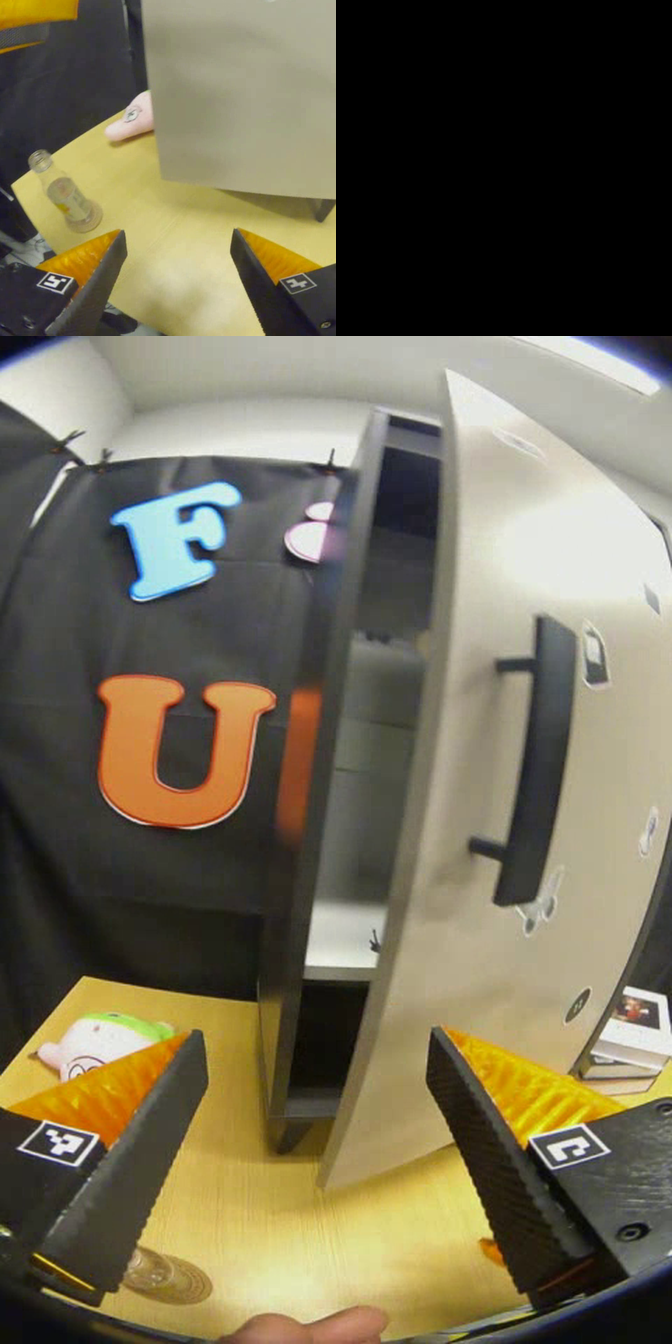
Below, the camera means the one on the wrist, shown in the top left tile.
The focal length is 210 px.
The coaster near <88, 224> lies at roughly 34 centimetres from the camera.
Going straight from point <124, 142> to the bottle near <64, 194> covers 28 centimetres.
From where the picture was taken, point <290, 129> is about 18 centimetres away.
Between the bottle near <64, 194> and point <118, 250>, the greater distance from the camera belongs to the bottle near <64, 194>.
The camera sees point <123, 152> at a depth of 50 centimetres.
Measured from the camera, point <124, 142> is 53 centimetres away.
